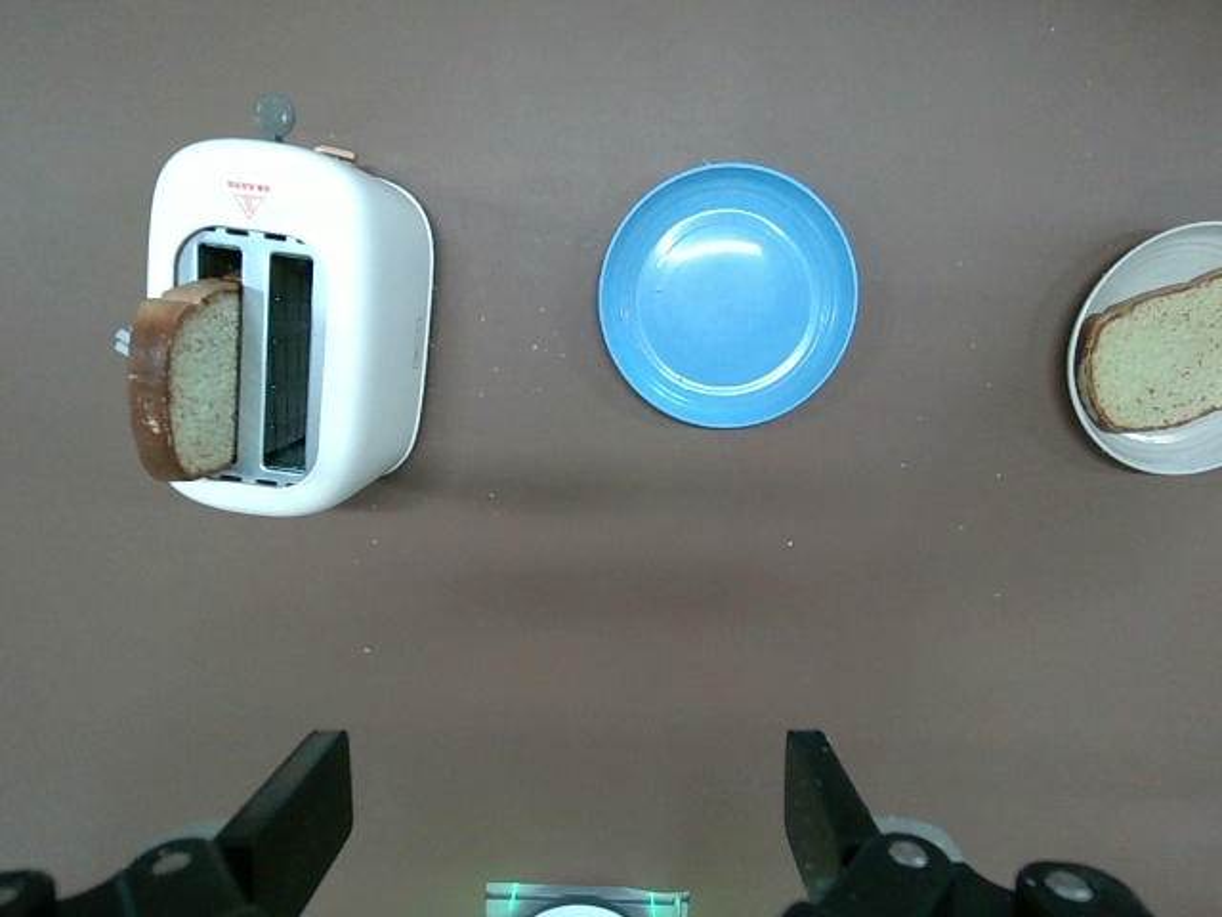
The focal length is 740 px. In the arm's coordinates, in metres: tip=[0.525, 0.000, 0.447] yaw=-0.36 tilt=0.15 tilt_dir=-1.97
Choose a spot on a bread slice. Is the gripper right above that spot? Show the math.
Bread slice: pixel (184, 344)
Where the gripper would land: (607, 410)
Gap right in the image ≈ -0.213 m
Gap up in the image ≈ 0.074 m
Image right, in the arm's axes = (cos(yaw), sin(yaw)) = (cos(-0.36), sin(-0.36)) = (0.936, -0.352)
Image up, in the arm's axes = (-sin(yaw), cos(yaw)) = (0.352, 0.936)
Move = gap right * image right + gap up * image up = -0.213 * (0.936, -0.352) + 0.074 * (0.352, 0.936) = (-0.173, 0.144) m
New position = tip + move = (0.525, 0.000) + (-0.173, 0.144) = (0.352, 0.144) m
Length of the move = sqrt((-0.173)^2 + 0.144^2) = 0.225 m
Lined up (within 0.02 m)? 0.225 >= 0.02, so no
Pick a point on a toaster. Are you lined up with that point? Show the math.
Toaster: pixel (329, 243)
Where the gripper would land: (607, 410)
Gap right in the image ≈ -0.154 m
Gap up in the image ≈ 0.126 m
Image right, in the arm's axes = (cos(yaw), sin(yaw)) = (cos(-0.36), sin(-0.36)) = (0.936, -0.352)
Image up, in the arm's axes = (-sin(yaw), cos(yaw)) = (0.352, 0.936)
Move = gap right * image right + gap up * image up = -0.154 * (0.936, -0.352) + 0.126 * (0.352, 0.936) = (-0.100, 0.172) m
New position = tip + move = (0.525, 0.000) + (-0.100, 0.172) = (0.425, 0.172) m
Length of the move = sqrt((-0.100)^2 + 0.172^2) = 0.199 m
Lined up (within 0.02 m)? 0.199 >= 0.02, so no
